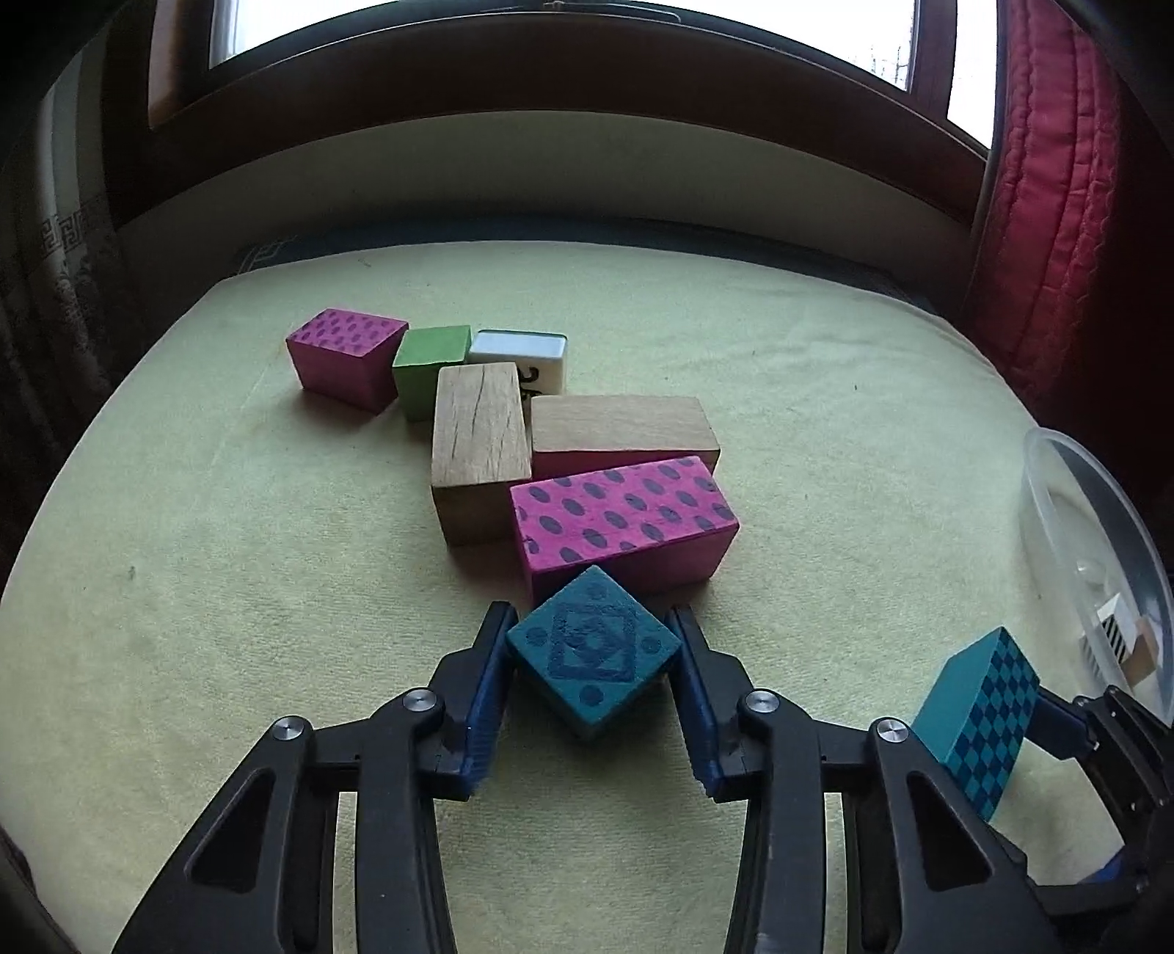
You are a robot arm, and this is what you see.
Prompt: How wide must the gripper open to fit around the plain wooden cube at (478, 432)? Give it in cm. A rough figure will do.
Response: 3 cm, roughly.

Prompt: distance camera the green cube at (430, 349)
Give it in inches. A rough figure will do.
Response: 6 in, roughly.

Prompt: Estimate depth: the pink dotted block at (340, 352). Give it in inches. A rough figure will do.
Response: Its depth is about 6 in.

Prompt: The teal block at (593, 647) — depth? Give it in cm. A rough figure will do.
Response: It's roughly 10 cm from the lens.

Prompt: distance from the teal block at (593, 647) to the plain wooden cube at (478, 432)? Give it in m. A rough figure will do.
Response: It comes to 0.07 m.

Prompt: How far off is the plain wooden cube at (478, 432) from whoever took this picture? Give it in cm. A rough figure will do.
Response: Close to 13 cm.

